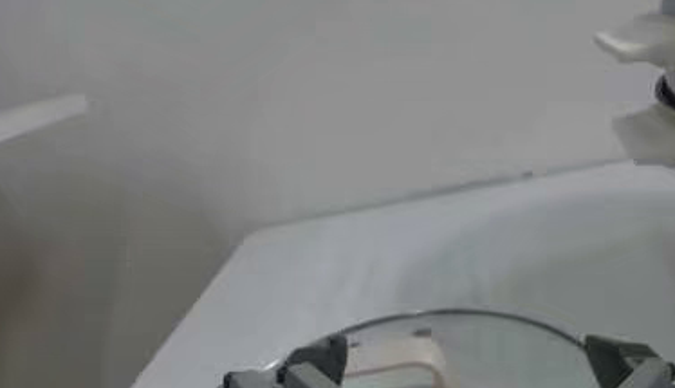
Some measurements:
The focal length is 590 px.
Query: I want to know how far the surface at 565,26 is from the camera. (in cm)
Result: 62.9 centimetres.
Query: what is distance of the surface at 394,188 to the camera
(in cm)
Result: 73.1 centimetres.
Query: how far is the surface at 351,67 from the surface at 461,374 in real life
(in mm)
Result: 411 millimetres.
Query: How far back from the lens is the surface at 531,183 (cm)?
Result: 67.1 centimetres.
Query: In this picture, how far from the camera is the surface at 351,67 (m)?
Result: 0.692 metres.
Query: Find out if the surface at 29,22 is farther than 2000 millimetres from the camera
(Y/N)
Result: N.
